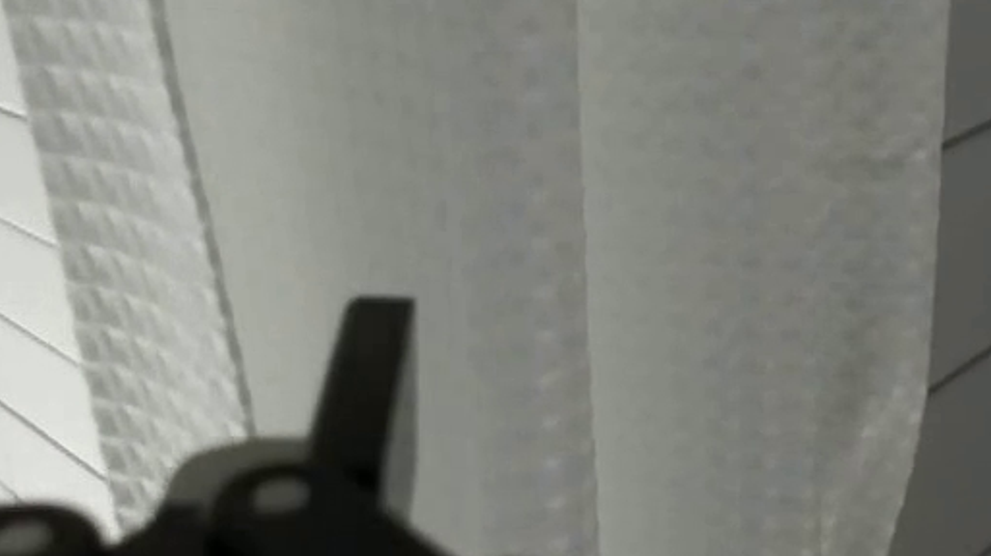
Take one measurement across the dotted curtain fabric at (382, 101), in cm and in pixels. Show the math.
Real size ≈ 19.9 cm
Opposite edges: (29, 101), (941, 101)
Size in the image = 941 - 29 = 912 px
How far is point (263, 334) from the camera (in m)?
0.27
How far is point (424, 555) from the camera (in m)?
0.10
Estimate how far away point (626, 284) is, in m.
0.33
